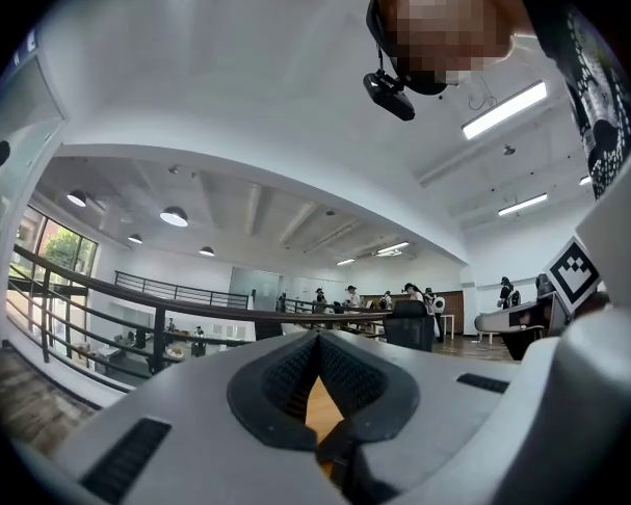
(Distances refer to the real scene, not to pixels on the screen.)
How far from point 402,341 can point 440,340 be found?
143.55 inches

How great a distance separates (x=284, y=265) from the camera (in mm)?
6121

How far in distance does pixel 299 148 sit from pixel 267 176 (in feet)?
1.78

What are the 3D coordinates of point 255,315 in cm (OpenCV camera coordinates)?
(-43.2, 45.0, 103.9)

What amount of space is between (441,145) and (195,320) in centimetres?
839.1

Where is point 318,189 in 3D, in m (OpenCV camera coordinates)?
(0.029, -0.609, 1.464)

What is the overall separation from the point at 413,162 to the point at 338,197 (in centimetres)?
220.0

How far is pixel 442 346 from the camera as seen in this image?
285.1 centimetres

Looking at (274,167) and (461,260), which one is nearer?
(274,167)

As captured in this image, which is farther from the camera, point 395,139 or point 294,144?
point 395,139

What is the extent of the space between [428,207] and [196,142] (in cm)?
374.9

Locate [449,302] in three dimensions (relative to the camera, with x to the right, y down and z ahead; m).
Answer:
(4.190, 1.555, 3.888)

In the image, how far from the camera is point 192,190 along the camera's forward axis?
11.542 ft

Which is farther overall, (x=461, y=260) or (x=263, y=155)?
(x=461, y=260)

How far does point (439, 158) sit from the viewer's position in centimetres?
224.0

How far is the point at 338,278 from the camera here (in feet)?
20.29

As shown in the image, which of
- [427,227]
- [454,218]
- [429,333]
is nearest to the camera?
[429,333]

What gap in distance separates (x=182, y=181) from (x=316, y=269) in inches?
209.63

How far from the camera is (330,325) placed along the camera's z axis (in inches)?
49.23

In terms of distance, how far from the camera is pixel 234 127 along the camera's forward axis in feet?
3.97

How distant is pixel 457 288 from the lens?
3743 mm

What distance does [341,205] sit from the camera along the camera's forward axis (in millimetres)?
1673

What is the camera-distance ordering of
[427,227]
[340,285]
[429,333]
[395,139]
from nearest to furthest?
[429,333] < [395,139] < [427,227] < [340,285]
